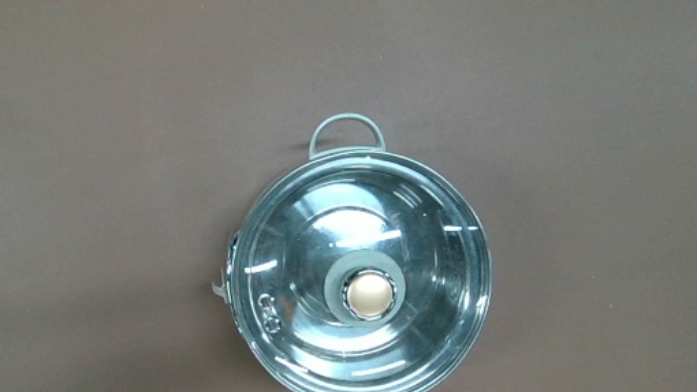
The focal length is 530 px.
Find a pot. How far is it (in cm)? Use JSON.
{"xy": [356, 287], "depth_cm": 43.9}
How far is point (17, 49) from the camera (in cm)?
59.3
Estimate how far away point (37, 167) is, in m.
0.605
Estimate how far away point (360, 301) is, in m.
0.437
